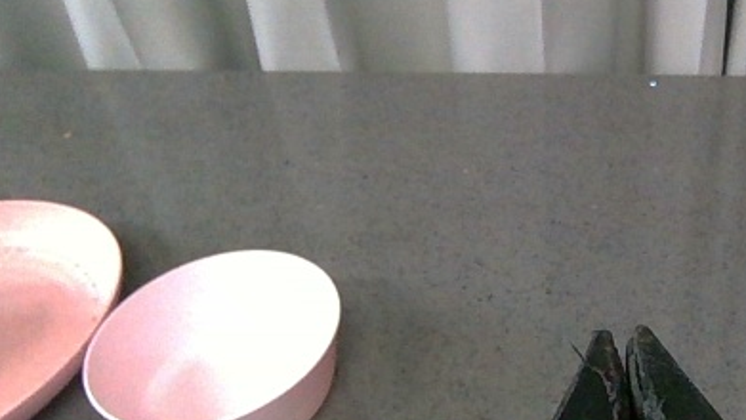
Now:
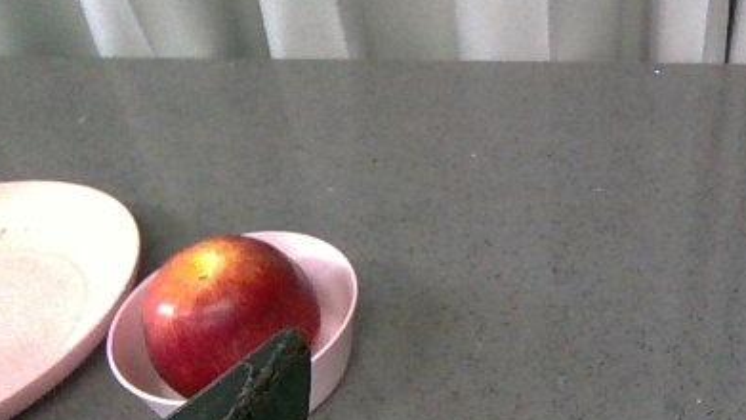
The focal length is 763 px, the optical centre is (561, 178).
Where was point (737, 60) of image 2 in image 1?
[734, 71]
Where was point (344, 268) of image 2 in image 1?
[327, 290]
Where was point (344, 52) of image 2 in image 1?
[335, 64]
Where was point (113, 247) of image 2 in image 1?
[93, 268]
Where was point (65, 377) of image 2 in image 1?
[44, 405]
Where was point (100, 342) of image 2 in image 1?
[77, 369]
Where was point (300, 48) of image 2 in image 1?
[291, 60]
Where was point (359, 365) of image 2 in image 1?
[347, 393]
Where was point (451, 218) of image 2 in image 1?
[442, 237]
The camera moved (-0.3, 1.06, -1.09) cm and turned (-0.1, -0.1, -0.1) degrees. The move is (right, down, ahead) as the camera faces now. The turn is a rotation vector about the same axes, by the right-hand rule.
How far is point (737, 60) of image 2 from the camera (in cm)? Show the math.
Same point in image 1: (734, 71)
Lens distortion: small
Without the rotation = (734, 71) rotated by (0.1, 0.1, 0.1) degrees = (736, 70)
Disparity in y = 70 - 60 = 10 px
Pixels from centre = 70 - 178 = -108 px
Depth = (focal length * move down - pixels from centre * move ahead) / disparity = (763 * 1.06 - (-108) * (-1.09)) / 10 = (808.78 - 117.72) / 10 = 691.06 / 10 = 69.1 cm
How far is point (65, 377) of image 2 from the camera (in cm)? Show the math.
Same point in image 1: (44, 405)
Lens distortion: too large to triangulate
Depth ≈ 38.4 cm
